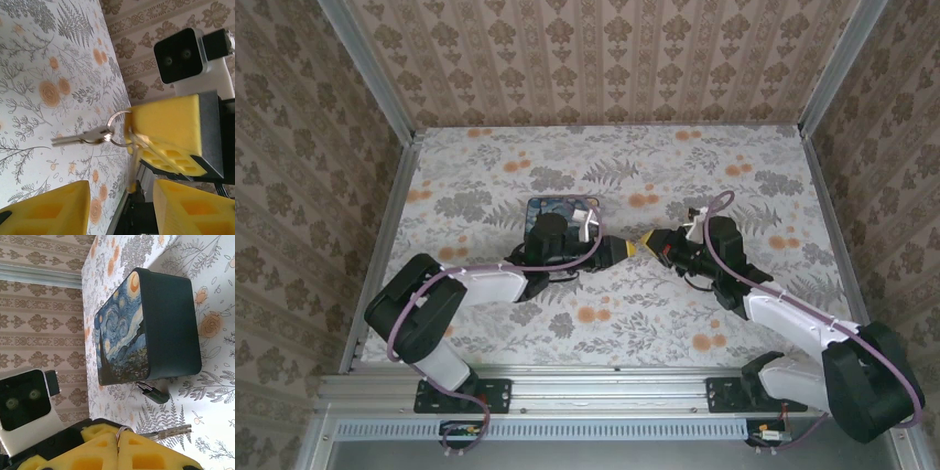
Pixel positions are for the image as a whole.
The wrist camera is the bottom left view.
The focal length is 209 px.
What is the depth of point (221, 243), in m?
0.22
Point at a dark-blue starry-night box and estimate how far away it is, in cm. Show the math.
Location: (148, 331)
Edges: (136, 267), (150, 380)
Size in the image = √((150 - 136)² + (380 - 267)²) = 114 px
Real size ≈ 12.7 cm
Distance = focal length × real size / size in the image = 209 × 12.7 / 114 = 23.3 cm
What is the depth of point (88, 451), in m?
0.07
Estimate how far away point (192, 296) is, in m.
0.26
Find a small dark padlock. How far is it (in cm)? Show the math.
Location: (154, 393)
Edges: (137, 387), (167, 400)
Size in the image = √((167 - 137)² + (400 - 387)²) = 33 px
Real size ≈ 4.7 cm
Distance = focal length × real size / size in the image = 209 × 4.7 / 33 = 29.8 cm
